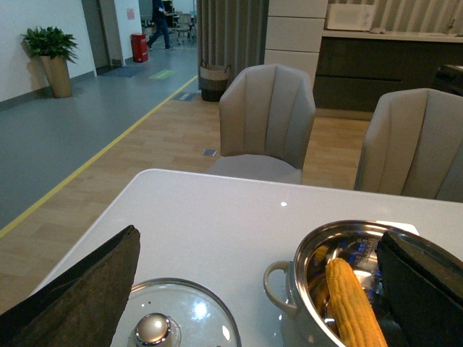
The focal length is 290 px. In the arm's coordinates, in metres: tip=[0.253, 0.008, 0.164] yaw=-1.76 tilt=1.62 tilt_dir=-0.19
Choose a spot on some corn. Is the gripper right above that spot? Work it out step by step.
Corn: pixel (357, 324)
Where the gripper would land: below the picture
Gap right in the picture ≈ 0.139 m
Gap up in the picture ≈ 0.127 m
Picture right, in the arm's axes = (cos(yaw), sin(yaw)) = (cos(-1.76), sin(-1.76)) = (-0.188, -0.982)
Picture up, in the arm's axes = (-sin(yaw), cos(yaw)) = (0.982, -0.188)
Move = gap right × picture right + gap up × picture up = 0.139 × (-0.188, -0.982) + 0.127 × (0.982, -0.188) = (0.099, -0.160) m
Goal = tip + move = (0.253, 0.008) + (0.099, -0.160) = (0.352, -0.152) m
Length of the move = √(0.099² + (-0.160)²) = 0.188 m
Lined up (within 0.02 m)? 0.188 ≥ 0.02, so no
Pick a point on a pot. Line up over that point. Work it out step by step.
Pot: pixel (351, 240)
Where the gripper would land: below the picture
Gap right in the picture ≈ 0.181 m
Gap up in the picture ≈ 0.267 m
Picture right, in the arm's axes = (cos(yaw), sin(yaw)) = (cos(-1.76), sin(-1.76)) = (-0.188, -0.982)
Picture up, in the arm's axes = (-sin(yaw), cos(yaw)) = (0.982, -0.188)
Move = gap right × picture right + gap up × picture up = 0.181 × (-0.188, -0.982) + 0.267 × (0.982, -0.188) = (0.228, -0.228) m
Goal = tip + move = (0.253, 0.008) + (0.228, -0.228) = (0.481, -0.220) m
Length of the move = √(0.228² + (-0.228)²) = 0.322 m
Lined up already (within 0.02 m)? 0.322 ≥ 0.02, so no
